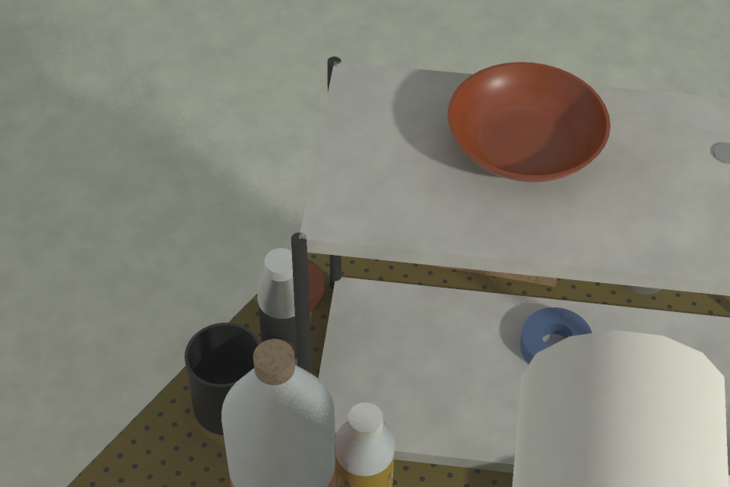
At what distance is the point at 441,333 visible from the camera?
1.290 metres

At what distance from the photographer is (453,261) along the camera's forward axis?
0.969m

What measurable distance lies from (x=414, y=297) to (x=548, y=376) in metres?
0.739

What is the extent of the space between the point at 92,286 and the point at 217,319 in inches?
8.95

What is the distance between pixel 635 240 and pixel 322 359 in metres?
0.406

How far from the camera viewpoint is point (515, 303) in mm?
1316

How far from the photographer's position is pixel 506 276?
1353 millimetres

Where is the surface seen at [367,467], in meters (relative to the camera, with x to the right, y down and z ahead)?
(0.002, 0.196, 1.102)

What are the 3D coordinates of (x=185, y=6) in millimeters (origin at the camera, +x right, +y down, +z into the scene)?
(-371, -489, 2597)

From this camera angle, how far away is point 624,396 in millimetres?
552

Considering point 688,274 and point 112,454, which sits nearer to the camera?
point 688,274

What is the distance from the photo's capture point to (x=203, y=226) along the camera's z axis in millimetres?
2226

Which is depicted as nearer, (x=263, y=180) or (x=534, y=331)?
(x=534, y=331)

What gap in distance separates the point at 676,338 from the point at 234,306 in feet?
3.238

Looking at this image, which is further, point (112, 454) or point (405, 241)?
point (112, 454)

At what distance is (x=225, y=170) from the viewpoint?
231.2cm

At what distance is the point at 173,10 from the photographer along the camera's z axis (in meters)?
2.589
